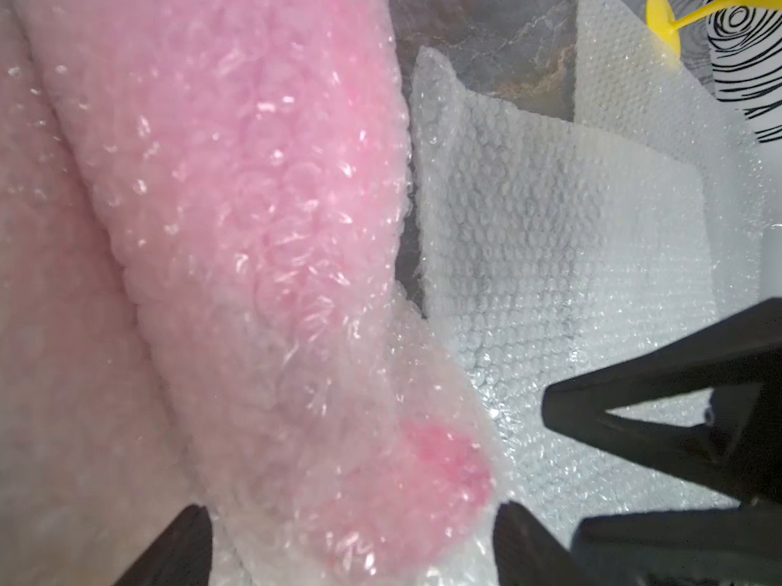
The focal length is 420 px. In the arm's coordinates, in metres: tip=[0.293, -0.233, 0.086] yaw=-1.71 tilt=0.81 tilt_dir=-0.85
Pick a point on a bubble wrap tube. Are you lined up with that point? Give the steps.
Bubble wrap tube: pixel (575, 251)
Going straight down, the gripper lands at: (300, 488)
Error right in the image ≈ 0.224 m
Error up in the image ≈ 0.089 m
Image right, in the arm's axes = (cos(yaw), sin(yaw)) = (cos(-1.71), sin(-1.71)) = (-0.139, -0.990)
Image up, in the arm's axes = (-sin(yaw), cos(yaw)) = (0.990, -0.139)
Move = error right × image right + error up × image up = 0.224 × (-0.139, -0.990) + 0.089 × (0.990, -0.139) = (0.057, -0.234) m
Goal = tip + move = (0.293, -0.233) + (0.057, -0.234) = (0.350, -0.467) m
Distance to move = √(0.057² + (-0.234)²) = 0.241 m
Lined up (within 0.02 m)? 0.241 ≥ 0.02, so no
